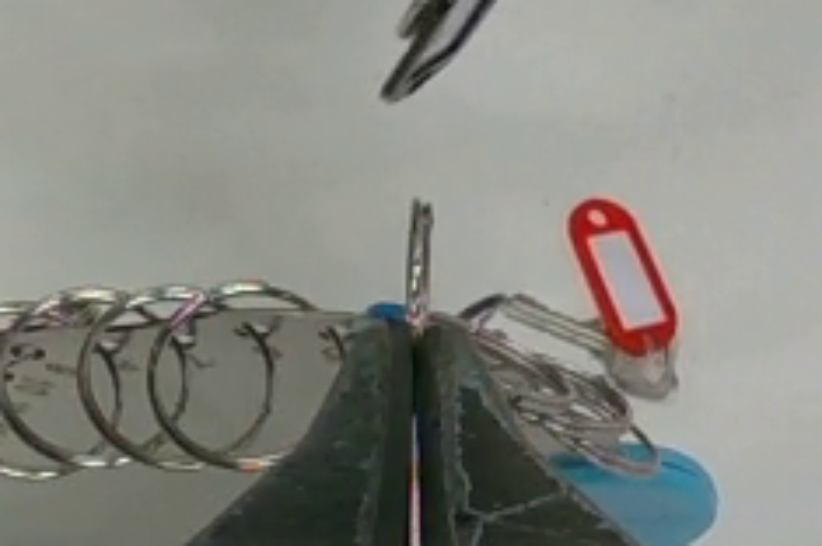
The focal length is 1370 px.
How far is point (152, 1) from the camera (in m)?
0.380
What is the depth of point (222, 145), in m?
0.367
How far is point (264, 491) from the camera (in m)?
0.098
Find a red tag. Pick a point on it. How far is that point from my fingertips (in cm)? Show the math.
Where the fingertips would meet: at (419, 352), depth: about 14.9 cm
Red tag: at (603, 236), depth: about 39.3 cm
Forward = object depth - fingertip depth = 39.3 - 14.9 = 24.4 cm
Right of the fingertips: about 5.0 cm
Down from the fingertips: about -0.6 cm
Straight-line distance = sqrt(forward^2 + right^2 + down^2) = sqrt(24.4^2 + 5.0^2 + (-0.6)^2) = 24.9 cm
